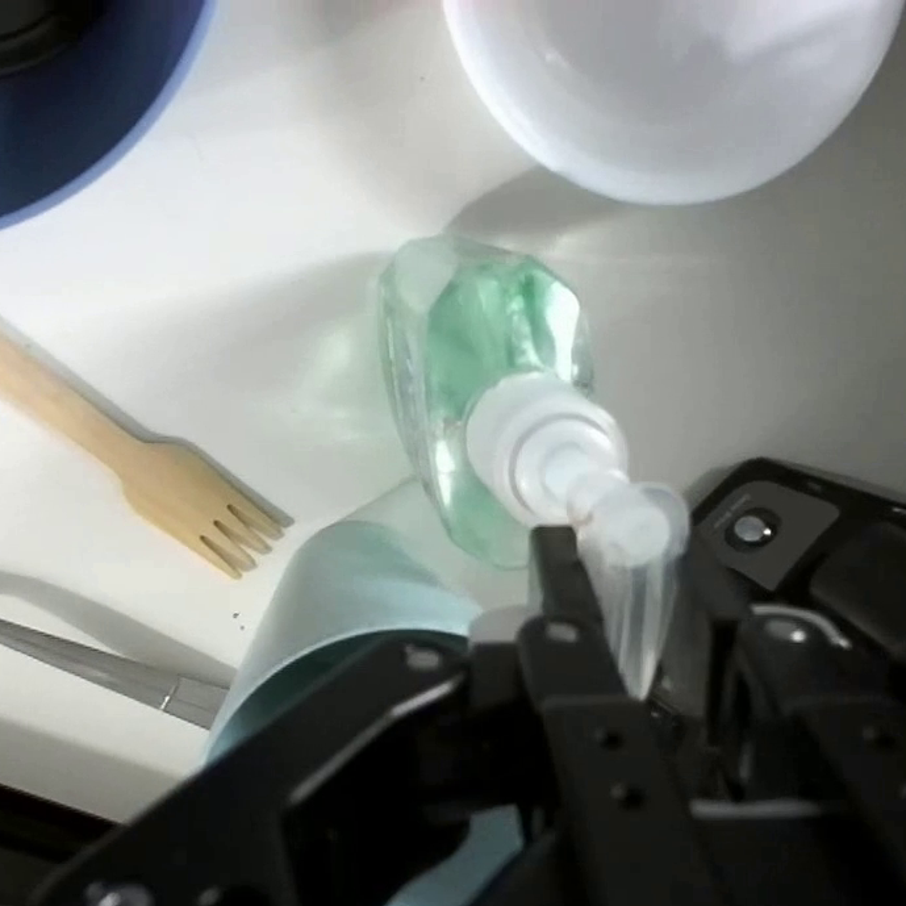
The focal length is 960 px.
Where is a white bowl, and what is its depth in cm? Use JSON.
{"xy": [666, 96], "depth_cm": 30.3}
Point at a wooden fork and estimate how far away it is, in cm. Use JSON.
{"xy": [180, 495], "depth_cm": 31.3}
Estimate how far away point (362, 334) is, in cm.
31.1
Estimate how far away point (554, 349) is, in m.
0.217
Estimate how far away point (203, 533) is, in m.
0.317
